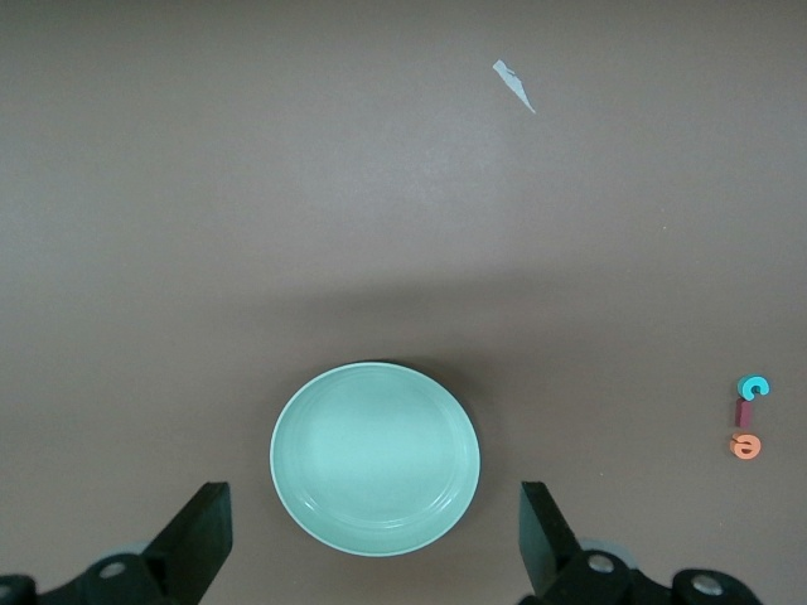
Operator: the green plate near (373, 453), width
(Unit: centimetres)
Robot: 19 cm.
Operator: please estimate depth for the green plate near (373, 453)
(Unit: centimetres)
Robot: 47 cm.
